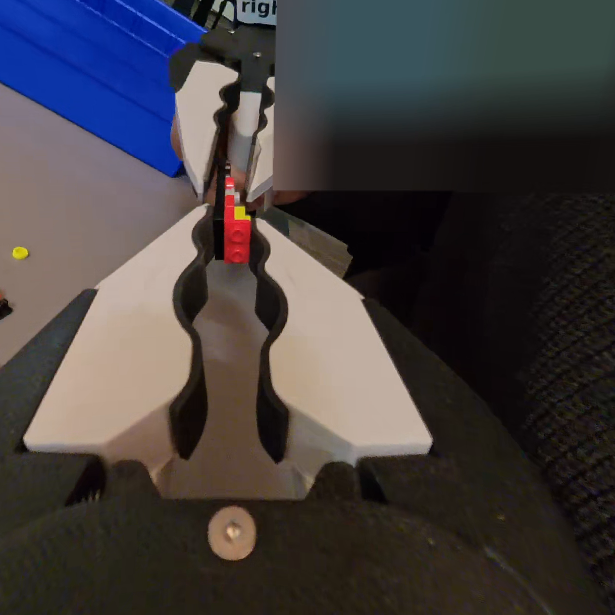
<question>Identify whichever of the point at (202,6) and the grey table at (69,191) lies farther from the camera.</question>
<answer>I think the point at (202,6).</answer>
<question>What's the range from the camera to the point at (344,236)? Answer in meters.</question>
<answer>0.426 m.</answer>
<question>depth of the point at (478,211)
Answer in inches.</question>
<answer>Its depth is about 10.4 in.</answer>
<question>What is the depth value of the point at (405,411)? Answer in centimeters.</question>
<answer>7.6 cm or so.</answer>
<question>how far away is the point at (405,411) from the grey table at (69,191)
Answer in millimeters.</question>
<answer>About 296 mm apart.</answer>
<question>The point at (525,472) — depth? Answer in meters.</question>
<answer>0.072 m or so.</answer>
